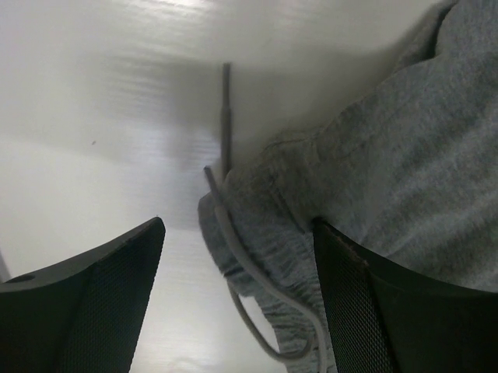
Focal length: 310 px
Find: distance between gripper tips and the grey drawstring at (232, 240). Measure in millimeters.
12 millimeters
